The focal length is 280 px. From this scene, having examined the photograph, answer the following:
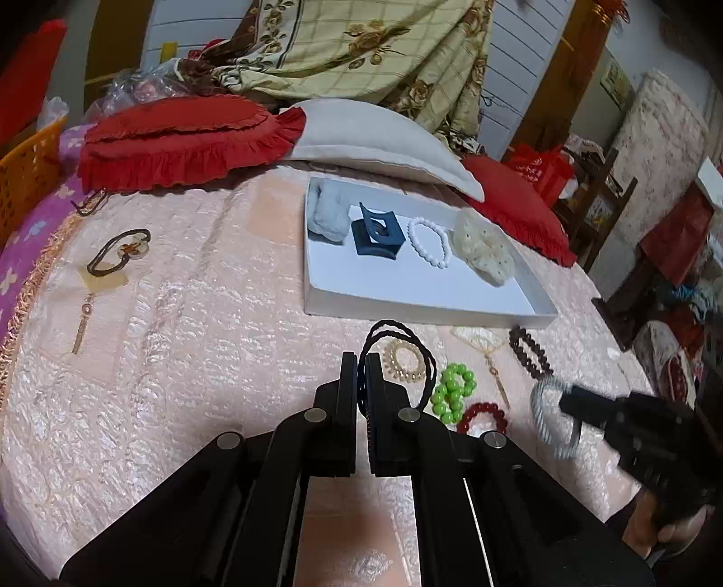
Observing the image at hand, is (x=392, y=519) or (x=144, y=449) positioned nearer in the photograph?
(x=144, y=449)

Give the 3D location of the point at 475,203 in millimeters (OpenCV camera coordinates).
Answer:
(248, -194, 526)

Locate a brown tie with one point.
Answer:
(118, 251)

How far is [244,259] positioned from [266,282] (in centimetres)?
3.5

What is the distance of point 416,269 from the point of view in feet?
1.041

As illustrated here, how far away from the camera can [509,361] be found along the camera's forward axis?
0.266 m

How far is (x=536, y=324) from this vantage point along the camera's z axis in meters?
0.312

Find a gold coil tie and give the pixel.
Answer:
[405, 359]

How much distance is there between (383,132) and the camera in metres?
0.424

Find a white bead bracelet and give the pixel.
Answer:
[429, 241]

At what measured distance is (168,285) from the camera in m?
0.198

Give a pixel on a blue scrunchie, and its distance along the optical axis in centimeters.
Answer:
(326, 217), 27.5 centimeters

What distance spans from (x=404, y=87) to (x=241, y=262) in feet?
3.120

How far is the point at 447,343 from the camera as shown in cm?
25.6

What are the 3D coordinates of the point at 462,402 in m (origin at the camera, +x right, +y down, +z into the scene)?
(0.089, 0.091, 0.214)

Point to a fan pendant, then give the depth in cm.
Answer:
(481,340), 27.4 cm

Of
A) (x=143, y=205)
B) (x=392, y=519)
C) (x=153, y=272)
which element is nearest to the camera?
(x=392, y=519)

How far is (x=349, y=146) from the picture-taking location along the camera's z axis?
40.8cm

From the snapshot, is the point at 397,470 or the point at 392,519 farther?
the point at 392,519

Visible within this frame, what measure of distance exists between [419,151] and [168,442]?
0.520 metres

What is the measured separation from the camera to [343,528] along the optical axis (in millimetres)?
123

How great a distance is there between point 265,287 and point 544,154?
4.787 ft

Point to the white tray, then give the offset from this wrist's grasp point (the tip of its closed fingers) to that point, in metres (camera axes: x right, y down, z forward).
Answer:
[407,312], offset (0.044, -0.020, 0.111)
